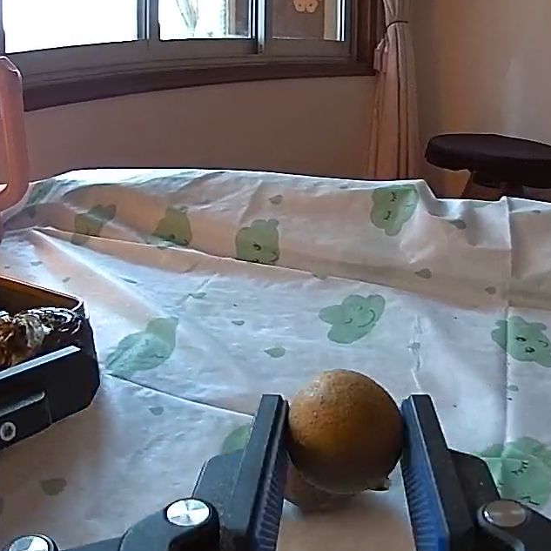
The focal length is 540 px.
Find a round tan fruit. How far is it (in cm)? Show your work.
Pixel: (345, 429)
Edges: (289, 432), (402, 432)
Size in pixels = 402 - 289 = 113 px
True size: about 2.3 cm
Distance from the camera = focal length * true size / size in pixels = 540 * 2.3 / 113 = 11.0 cm
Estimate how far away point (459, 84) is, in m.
2.464
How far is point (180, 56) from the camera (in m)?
1.555
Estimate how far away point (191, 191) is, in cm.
50.7
